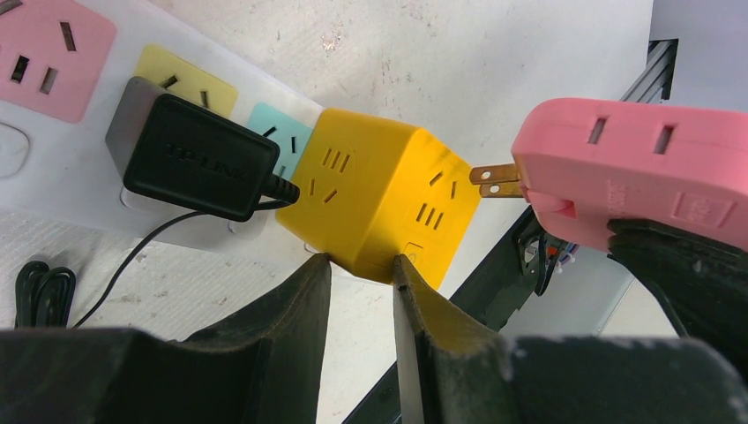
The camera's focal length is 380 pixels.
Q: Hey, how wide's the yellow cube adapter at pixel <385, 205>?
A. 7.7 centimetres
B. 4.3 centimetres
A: A. 7.7 centimetres
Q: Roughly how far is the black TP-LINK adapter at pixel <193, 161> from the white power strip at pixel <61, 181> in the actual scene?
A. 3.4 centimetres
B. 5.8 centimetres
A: B. 5.8 centimetres
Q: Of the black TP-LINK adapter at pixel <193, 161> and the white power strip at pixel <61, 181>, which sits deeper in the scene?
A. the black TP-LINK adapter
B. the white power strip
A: B. the white power strip
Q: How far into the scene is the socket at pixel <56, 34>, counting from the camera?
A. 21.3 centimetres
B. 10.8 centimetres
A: B. 10.8 centimetres
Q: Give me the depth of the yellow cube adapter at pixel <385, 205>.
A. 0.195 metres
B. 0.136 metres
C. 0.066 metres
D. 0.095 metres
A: B. 0.136 metres
